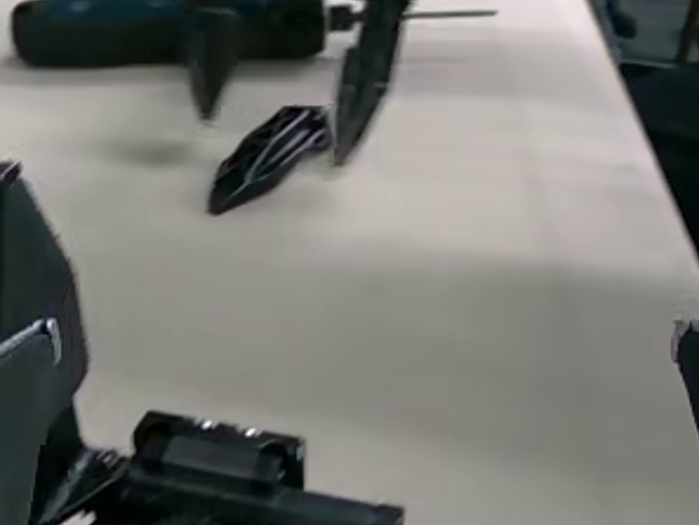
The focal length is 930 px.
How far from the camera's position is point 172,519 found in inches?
7.02

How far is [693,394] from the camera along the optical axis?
101mm

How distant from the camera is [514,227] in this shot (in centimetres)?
37.8

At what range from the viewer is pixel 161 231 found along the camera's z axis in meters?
0.370

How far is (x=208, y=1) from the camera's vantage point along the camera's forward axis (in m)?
0.389

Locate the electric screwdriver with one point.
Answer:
[161, 22]

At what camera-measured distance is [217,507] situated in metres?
0.180

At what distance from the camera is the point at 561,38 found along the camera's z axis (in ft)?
1.796

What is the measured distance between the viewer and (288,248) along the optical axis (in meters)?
0.361

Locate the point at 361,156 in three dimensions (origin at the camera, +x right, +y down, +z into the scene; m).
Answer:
(0.004, -0.048, 0.420)

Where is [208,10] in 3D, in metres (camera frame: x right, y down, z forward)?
(-0.061, -0.108, 0.390)

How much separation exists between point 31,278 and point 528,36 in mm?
444

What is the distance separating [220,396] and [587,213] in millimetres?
181
